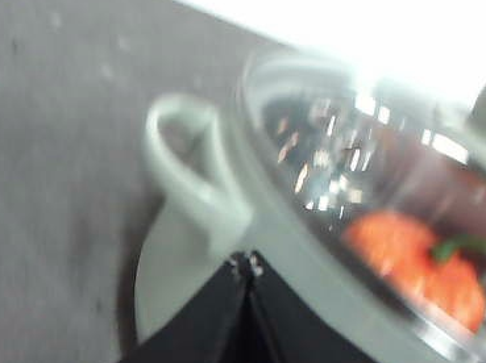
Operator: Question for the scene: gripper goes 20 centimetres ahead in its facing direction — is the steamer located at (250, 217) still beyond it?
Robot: nope
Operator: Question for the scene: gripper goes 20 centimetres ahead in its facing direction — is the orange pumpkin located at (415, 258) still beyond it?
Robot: nope
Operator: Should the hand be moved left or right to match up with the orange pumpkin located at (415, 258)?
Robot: right
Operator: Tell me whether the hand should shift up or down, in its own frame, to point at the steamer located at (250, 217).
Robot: down
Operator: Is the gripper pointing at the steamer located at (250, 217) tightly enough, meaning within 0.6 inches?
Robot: nope
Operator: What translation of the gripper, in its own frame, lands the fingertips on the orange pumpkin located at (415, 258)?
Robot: right 8.8 centimetres / down 8.9 centimetres / forward 15.5 centimetres
